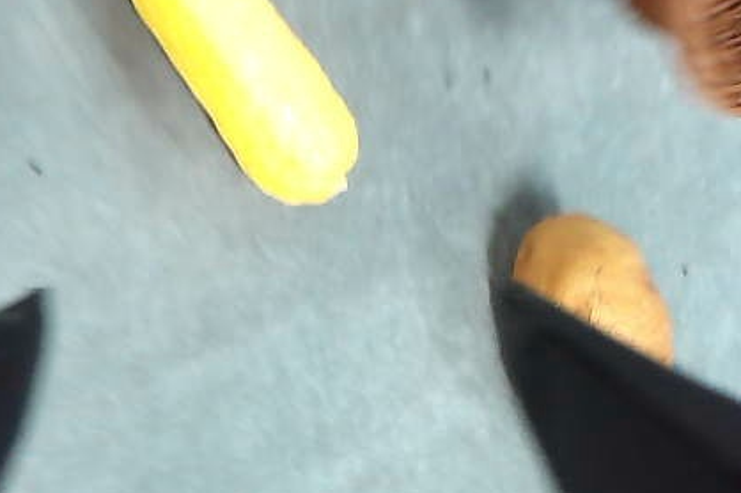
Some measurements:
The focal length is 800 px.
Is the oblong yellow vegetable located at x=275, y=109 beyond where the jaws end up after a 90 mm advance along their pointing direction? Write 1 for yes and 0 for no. 1
